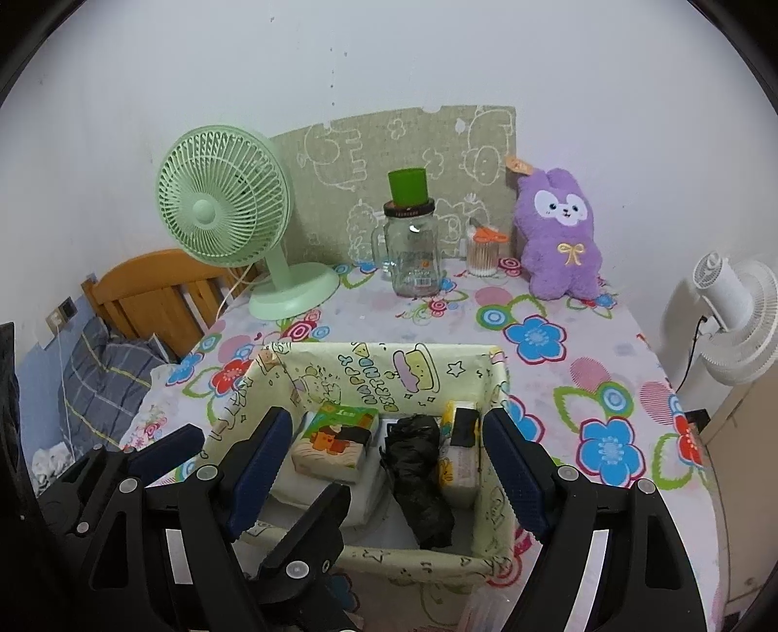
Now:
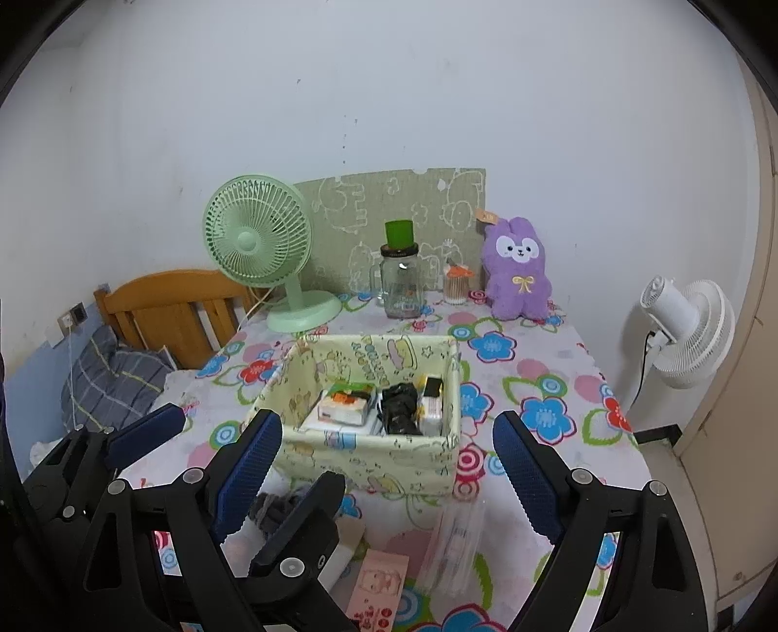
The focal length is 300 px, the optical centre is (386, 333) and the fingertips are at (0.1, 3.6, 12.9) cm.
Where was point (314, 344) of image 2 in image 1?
[285, 356]
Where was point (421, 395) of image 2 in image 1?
[446, 440]
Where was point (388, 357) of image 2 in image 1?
[395, 376]
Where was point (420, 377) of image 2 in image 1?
[445, 406]
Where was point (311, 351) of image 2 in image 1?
[283, 365]
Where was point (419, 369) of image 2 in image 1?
[444, 393]
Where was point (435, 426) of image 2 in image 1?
[468, 497]
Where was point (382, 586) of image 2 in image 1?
out of view
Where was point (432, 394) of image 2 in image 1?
[463, 441]
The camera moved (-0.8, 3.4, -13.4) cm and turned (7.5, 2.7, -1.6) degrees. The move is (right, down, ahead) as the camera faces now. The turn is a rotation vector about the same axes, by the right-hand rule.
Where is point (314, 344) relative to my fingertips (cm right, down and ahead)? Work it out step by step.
Match in image 1: (285, 356)
Lens distortion: small
Without the rotation = (285, 356) rotated by (-7.5, -2.7, 1.6) degrees = (266, 394)
Shift in y = 394 − 344 = 50 px
Pixels from centre = 394 − 333 = 61 px
Depth = (focal length × move down − pixels from centre × move ahead) / shift = (300 × 3.4 − 61 × (-13.4)) / 50 = (1020 − (-817.4)) / 50 = 1837.4 / 50 = 36.7 cm
Right of the camera ≈ -9.1 cm
Down from the camera ≈ 1.5 cm
Offset = (right, down, depth) − fingertips = (-9.1, 1.5, 36.7) − (0.1, 3.6, 12.9) = (-9.2, -2.1, 23.8) cm
Between the fingers? no
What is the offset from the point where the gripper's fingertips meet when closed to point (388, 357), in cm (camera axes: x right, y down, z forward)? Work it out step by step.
Match in image 1: (395, 376)
Lens distortion: small
Without the rotation = (395, 376) rotated by (-7.5, -2.7, 1.6) degrees = (379, 417)
Shift in y = 417 − 357 = 60 px
Pixels from centre = 417 − 333 = 84 px
Depth = (focal length × move down − pixels from centre × move ahead) / shift = (300 × 3.4 − 84 × (-13.4)) / 60 = (1020 − (-1125.6)) / 60 = 2145.6 / 60 = 35.8 cm
Right of the camera = (x − centre x) × depth / focal length = (388 − 386) × 35.8 / 300 = 0.2 cm
Down from the camera = (y − centre y) × depth / focal length = (357 − 333) × 35.8 / 300 = 2.9 cm
Offset = (right, down, depth) − fingertips = (0.2, 2.9, 35.8) − (0.1, 3.6, 12.9) = (0.1, -0.7, 22.9) cm
Between the fingers? no
